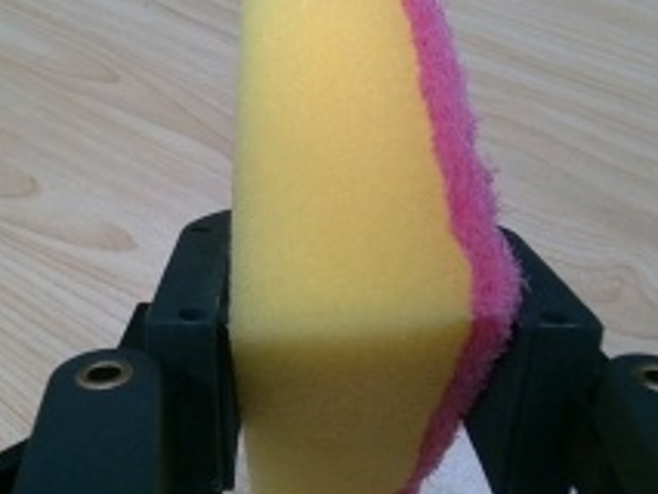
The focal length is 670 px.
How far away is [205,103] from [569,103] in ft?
0.469

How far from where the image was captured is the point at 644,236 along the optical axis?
0.224m

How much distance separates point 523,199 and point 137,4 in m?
0.204

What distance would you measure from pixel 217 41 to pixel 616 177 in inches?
6.81

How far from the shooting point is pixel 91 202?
0.241m

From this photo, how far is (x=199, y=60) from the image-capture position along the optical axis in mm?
288

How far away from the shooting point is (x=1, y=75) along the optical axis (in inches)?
11.33

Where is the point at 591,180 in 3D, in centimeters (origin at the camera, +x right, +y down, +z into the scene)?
(9.1, -2.3, 23.9)

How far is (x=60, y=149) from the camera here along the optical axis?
0.259 m

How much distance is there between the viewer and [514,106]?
0.263 meters

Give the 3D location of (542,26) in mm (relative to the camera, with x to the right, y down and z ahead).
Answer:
(91, -95, 293)

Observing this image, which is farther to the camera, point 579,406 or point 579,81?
point 579,81

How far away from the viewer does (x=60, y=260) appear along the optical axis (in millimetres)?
226

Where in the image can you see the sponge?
[347,260]

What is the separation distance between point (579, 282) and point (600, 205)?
1.35 inches

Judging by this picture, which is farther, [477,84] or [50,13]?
[50,13]

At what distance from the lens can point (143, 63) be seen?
0.289 m

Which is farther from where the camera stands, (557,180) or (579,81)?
(579,81)
